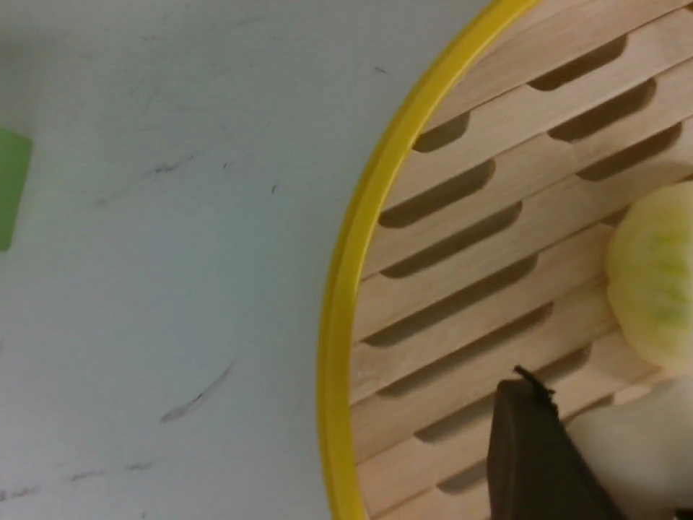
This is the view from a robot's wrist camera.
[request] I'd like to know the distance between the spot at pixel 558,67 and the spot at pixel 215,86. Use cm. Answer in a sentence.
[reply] In the real scene, the spot at pixel 558,67 and the spot at pixel 215,86 are separated by 10.4 centimeters, point to point.
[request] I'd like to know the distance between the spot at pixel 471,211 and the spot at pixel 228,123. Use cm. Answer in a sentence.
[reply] In the real scene, the spot at pixel 471,211 and the spot at pixel 228,123 are separated by 8.4 centimeters, point to point.
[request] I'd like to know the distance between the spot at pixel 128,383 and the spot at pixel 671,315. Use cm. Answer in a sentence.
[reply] In the real scene, the spot at pixel 128,383 and the spot at pixel 671,315 are separated by 15.4 centimeters, point to point.
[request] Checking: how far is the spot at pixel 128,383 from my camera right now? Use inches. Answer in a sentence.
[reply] The range from the camera to the spot at pixel 128,383 is 7.9 inches.
